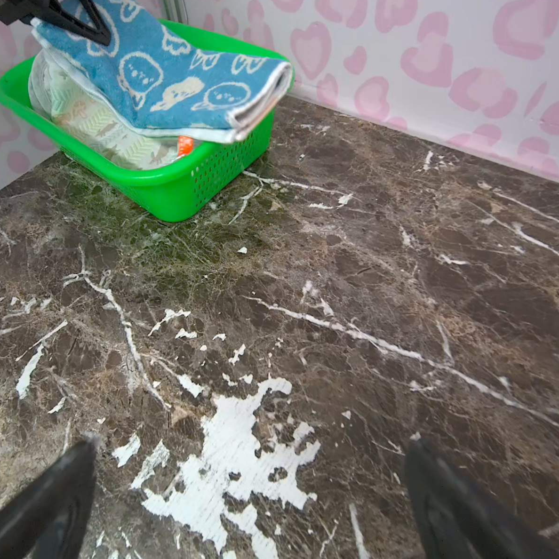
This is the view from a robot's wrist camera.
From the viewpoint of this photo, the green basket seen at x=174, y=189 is 33.0 centimeters away.
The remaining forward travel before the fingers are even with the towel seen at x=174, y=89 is 35.8 centimeters.
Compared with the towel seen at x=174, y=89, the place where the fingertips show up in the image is lower.
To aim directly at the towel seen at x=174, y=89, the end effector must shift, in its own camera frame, up.
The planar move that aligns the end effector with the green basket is 7.4 centimeters left and 1.5 centimeters up.
